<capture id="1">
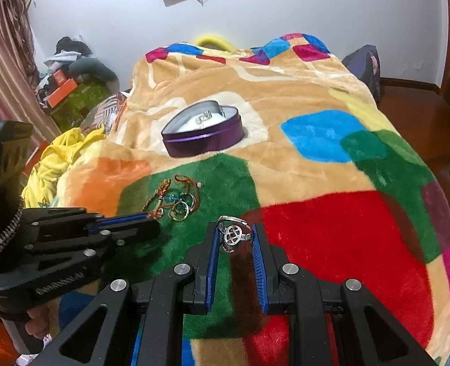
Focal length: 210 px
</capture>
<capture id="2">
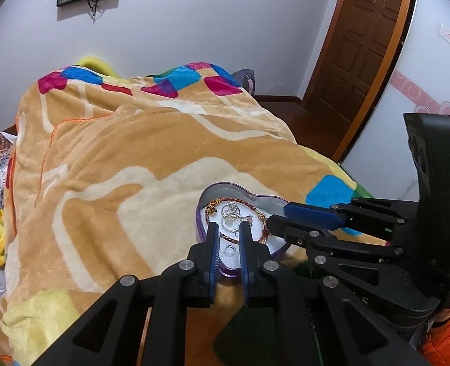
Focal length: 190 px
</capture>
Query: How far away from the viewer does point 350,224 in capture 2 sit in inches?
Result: ~5.4 in.
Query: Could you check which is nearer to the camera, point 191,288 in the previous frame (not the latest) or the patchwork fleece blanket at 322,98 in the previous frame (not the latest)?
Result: Point 191,288 in the previous frame (not the latest).
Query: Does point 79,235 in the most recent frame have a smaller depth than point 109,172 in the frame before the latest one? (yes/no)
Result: Yes.
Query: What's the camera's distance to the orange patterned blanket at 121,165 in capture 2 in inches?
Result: ~8.3 in.
